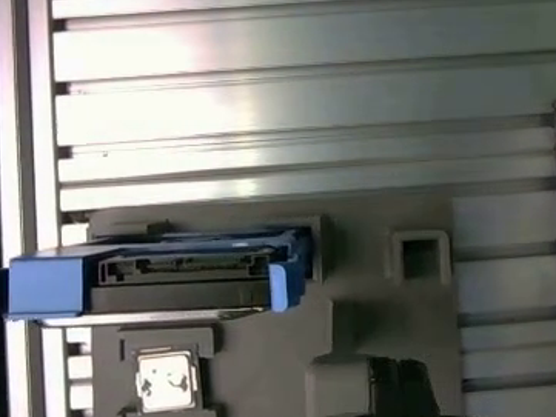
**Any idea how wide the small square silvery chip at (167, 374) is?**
Somewhere near 34 mm.

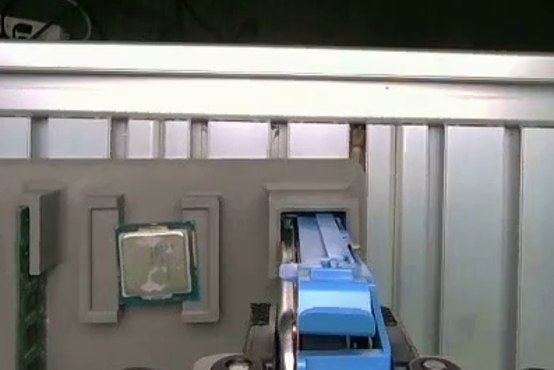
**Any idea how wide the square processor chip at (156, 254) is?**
Somewhere near 34 mm.

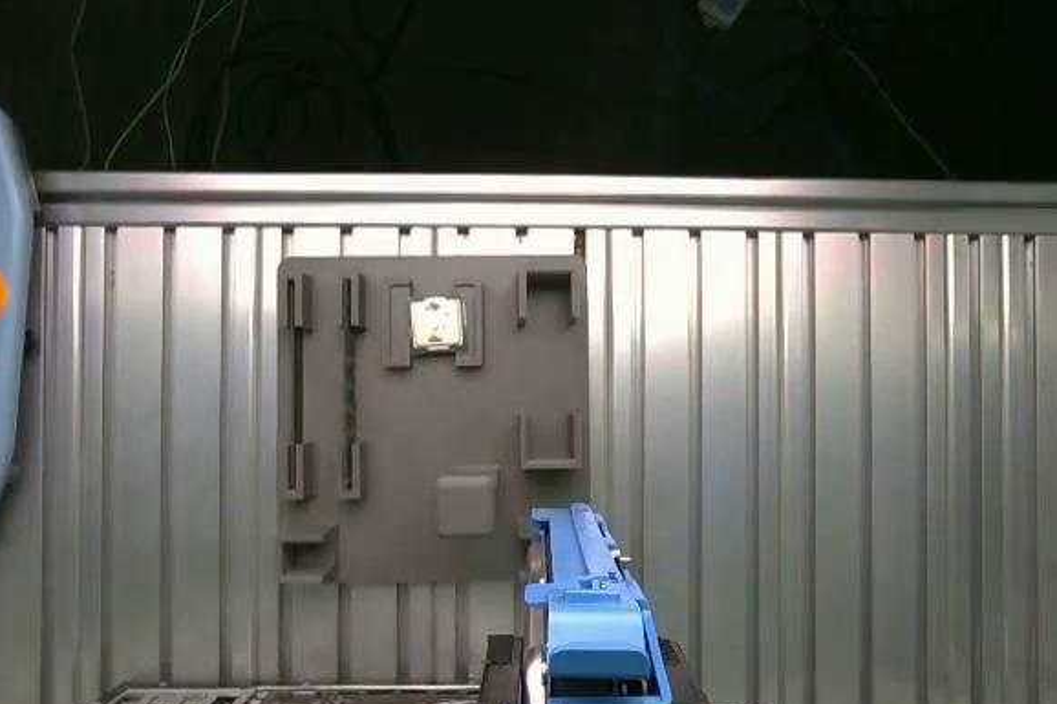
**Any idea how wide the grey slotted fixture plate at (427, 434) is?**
Somewhere near 204 mm.

